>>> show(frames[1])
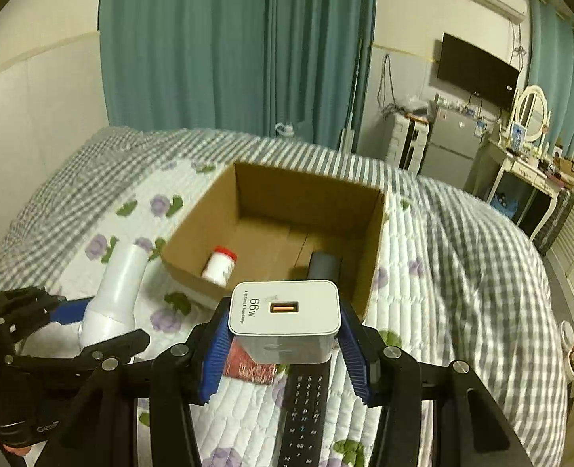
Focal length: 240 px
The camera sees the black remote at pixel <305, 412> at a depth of 20.2 centimeters.
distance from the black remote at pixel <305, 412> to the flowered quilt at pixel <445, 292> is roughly 24.8 centimeters
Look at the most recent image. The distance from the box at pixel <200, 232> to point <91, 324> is 20.5 centimeters.
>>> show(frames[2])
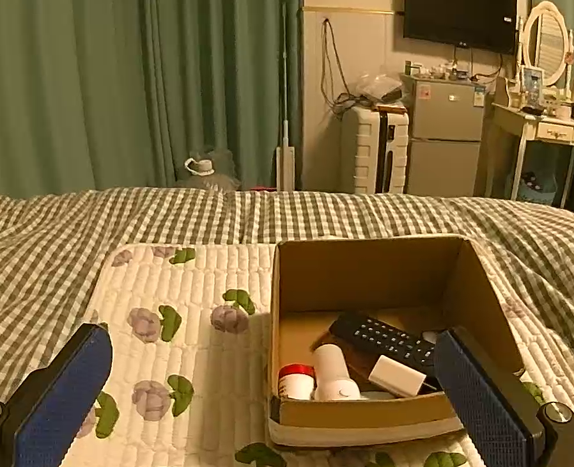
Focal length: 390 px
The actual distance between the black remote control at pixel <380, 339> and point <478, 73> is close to 218.8 centimeters.
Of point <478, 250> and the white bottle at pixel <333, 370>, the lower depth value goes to the white bottle at pixel <333, 370>.
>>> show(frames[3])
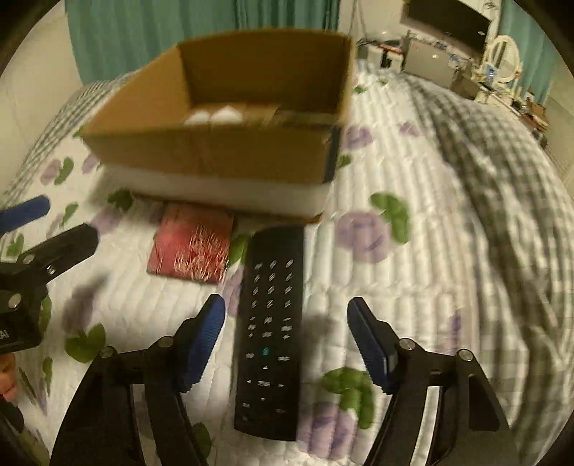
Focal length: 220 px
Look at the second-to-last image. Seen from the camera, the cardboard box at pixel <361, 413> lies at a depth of 27.5 centimeters.
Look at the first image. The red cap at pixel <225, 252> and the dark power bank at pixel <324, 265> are 13.5 centimeters apart.
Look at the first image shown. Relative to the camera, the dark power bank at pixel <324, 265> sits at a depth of 31.0 centimeters.
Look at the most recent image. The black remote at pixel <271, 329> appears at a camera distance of 12.9 centimeters.
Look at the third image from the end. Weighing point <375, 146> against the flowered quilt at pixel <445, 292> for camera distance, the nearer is the flowered quilt at pixel <445, 292>.
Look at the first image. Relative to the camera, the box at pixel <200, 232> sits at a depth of 30.4 centimeters.
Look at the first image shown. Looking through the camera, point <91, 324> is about 10.7 centimeters away.
